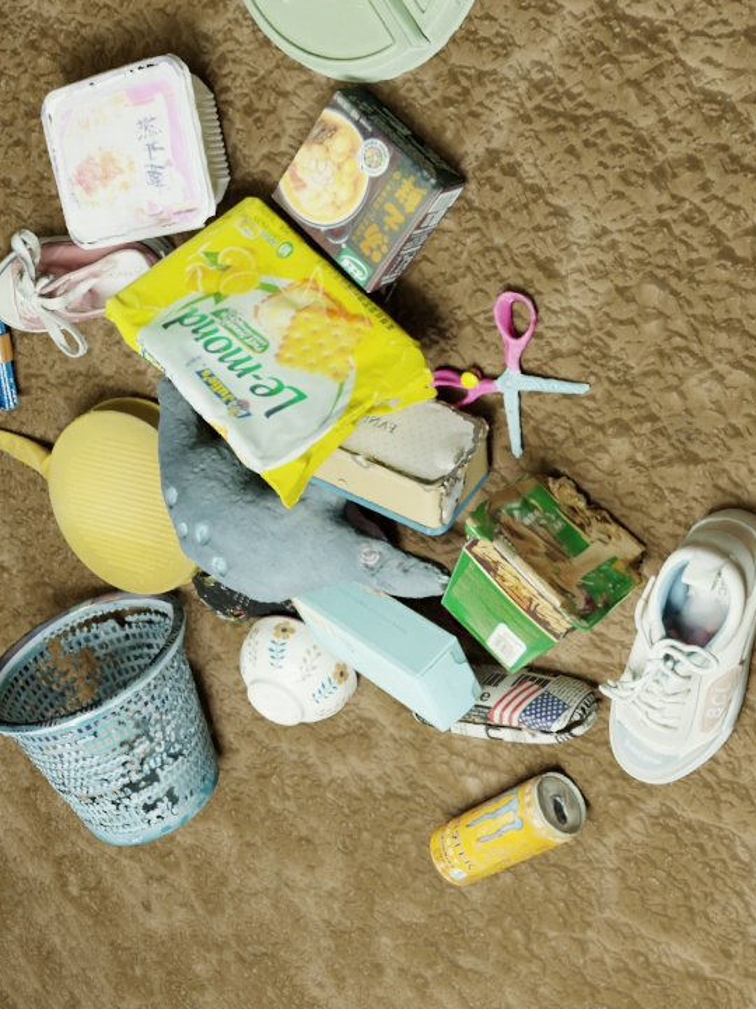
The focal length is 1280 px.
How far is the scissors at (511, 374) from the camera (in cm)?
97.1
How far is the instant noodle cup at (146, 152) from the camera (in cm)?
108.2
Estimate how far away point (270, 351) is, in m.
0.970
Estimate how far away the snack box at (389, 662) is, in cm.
107.4
